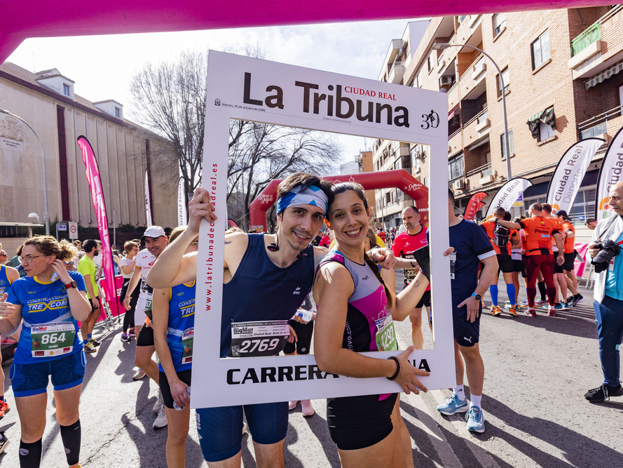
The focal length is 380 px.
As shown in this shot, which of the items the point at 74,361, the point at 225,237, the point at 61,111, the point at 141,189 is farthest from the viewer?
the point at 141,189

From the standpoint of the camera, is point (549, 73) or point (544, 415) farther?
point (549, 73)

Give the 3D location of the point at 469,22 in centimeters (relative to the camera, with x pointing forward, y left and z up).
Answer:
(2381, -982, 1310)

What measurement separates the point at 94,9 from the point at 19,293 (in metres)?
2.30

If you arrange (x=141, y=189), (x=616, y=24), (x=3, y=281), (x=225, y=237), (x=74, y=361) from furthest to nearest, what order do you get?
(x=141, y=189) → (x=616, y=24) → (x=3, y=281) → (x=74, y=361) → (x=225, y=237)

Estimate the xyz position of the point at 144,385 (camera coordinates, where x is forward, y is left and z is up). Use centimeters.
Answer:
(498, 223, -201)

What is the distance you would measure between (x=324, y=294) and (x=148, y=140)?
38.7m

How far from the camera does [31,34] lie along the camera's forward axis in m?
1.86

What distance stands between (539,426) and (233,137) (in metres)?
3.59

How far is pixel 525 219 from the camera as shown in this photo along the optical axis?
7870mm

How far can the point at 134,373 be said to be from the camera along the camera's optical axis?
17.9ft

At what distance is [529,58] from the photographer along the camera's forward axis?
740 inches

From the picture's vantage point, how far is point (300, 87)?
1648 millimetres

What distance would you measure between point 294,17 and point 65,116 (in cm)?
3731

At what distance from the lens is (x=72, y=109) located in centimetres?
3219

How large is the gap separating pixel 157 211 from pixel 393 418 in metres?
44.0

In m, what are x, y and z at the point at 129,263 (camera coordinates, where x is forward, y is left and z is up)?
(8.19, 4.00, -0.64)

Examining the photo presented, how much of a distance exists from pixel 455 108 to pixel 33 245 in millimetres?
28263

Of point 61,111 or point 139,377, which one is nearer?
point 139,377

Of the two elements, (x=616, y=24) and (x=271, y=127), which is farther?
(x=616, y=24)

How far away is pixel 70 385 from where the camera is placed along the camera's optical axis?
2.82 metres

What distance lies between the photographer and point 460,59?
2582 cm

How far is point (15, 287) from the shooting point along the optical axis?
295cm
